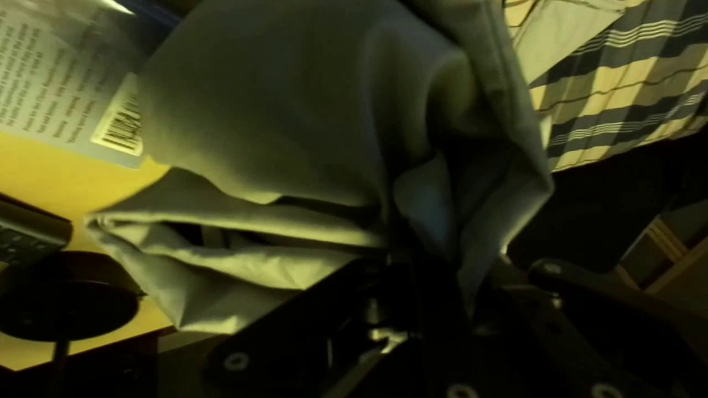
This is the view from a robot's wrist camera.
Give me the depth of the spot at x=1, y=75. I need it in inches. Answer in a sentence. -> The z-distance from the camera to the spot at x=1, y=75 is 8.5 inches.
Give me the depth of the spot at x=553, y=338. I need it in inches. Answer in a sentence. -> The z-distance from the camera to the spot at x=553, y=338 is 3.3 inches.
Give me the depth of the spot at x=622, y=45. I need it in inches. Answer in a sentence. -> The z-distance from the camera to the spot at x=622, y=45 is 40.7 inches.
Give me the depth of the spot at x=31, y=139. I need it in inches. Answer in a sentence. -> The z-distance from the camera to the spot at x=31, y=139 is 9.8 inches.
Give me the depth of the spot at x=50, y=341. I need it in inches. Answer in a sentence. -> The z-distance from the camera to the spot at x=50, y=341 is 16.3 inches.
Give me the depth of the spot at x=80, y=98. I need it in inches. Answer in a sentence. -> The z-distance from the camera to the spot at x=80, y=98 is 9.5 inches.
